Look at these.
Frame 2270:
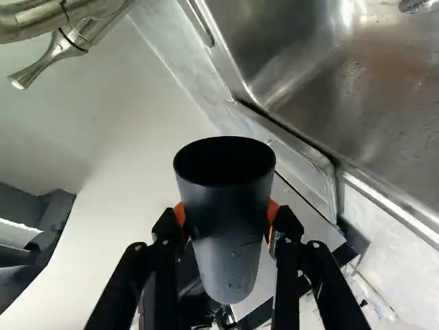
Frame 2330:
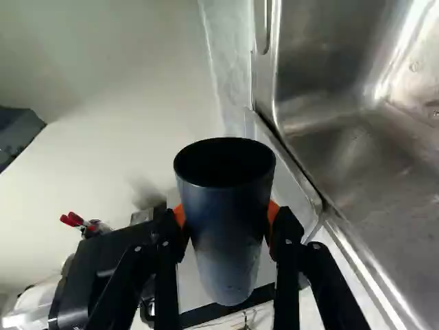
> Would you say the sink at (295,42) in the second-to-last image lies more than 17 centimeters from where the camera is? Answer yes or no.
Yes
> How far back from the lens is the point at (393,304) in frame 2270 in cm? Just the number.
51.7
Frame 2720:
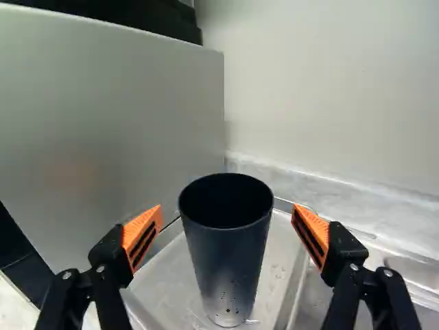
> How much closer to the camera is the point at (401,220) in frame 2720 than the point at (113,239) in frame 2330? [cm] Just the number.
20.6
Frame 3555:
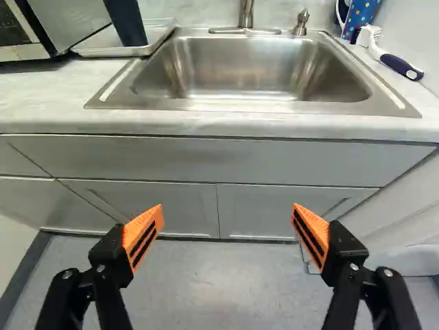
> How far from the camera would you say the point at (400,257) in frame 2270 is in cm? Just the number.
25.2
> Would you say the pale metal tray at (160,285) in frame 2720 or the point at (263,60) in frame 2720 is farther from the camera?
point at (263,60) in frame 2720
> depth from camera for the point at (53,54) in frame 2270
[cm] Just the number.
23.0
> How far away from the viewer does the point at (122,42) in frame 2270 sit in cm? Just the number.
33.0
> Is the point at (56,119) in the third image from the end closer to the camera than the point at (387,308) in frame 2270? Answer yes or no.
Yes
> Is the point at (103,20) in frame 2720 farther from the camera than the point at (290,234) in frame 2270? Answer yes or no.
Yes
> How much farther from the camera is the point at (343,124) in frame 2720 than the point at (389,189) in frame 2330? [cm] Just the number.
8.6
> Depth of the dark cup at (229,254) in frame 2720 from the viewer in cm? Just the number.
12.9
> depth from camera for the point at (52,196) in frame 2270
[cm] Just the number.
42.3
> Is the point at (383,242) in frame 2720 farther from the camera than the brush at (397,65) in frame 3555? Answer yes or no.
No
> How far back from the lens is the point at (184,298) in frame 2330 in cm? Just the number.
35.6
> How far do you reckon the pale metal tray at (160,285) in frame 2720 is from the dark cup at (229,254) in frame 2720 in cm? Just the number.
18.2
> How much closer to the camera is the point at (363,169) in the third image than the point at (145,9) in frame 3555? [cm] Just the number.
28.9
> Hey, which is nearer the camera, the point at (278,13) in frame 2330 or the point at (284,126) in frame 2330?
point at (278,13) in frame 2330
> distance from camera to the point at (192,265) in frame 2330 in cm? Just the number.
40.0
